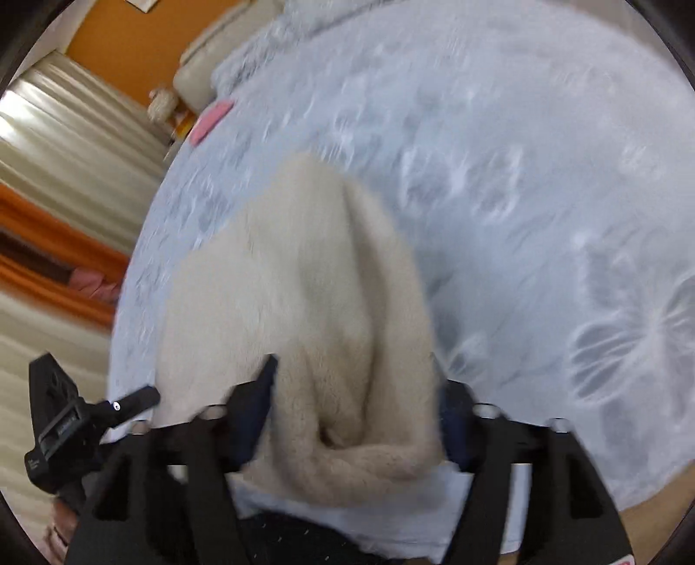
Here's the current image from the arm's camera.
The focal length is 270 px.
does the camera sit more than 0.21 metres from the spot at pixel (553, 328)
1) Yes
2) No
2
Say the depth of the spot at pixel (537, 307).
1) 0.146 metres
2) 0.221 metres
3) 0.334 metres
1
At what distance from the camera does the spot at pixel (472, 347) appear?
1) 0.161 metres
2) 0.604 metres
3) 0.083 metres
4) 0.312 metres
1
